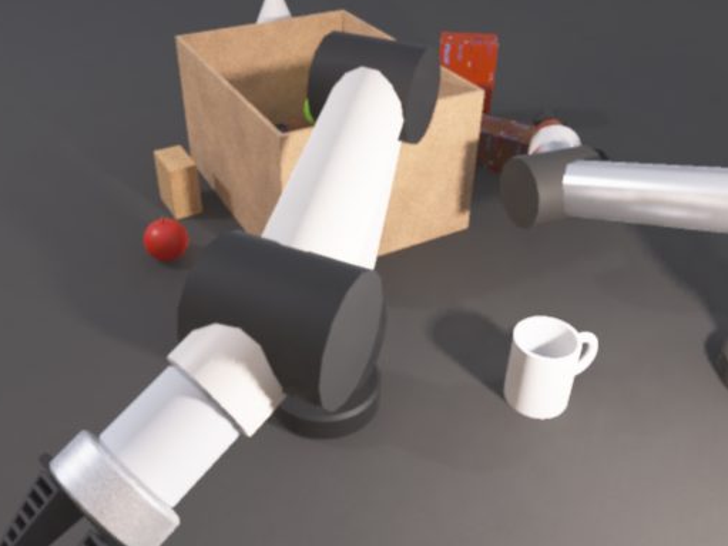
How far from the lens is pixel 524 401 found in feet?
2.62

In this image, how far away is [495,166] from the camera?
1241 mm

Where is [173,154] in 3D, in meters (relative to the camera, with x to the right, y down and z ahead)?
(-0.291, -0.180, 1.098)

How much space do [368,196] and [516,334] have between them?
0.31m

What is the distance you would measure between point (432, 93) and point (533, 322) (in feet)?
0.91

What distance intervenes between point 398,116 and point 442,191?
0.40 metres

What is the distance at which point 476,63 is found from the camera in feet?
4.18

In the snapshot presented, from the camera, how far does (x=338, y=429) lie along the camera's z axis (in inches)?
29.99

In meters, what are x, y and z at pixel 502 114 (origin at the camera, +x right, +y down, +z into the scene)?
(0.273, -0.312, 1.435)

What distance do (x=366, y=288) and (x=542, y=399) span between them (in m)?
0.40

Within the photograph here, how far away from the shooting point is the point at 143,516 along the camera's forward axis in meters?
0.40

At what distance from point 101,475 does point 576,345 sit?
0.54 metres

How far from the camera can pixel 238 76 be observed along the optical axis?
121.2 cm

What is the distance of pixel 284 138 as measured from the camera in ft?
2.81

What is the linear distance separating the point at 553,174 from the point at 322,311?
1.756 ft

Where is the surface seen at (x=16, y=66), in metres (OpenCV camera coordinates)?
(-0.780, -0.464, 1.600)

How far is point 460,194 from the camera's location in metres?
1.06

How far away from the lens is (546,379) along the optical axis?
769 millimetres
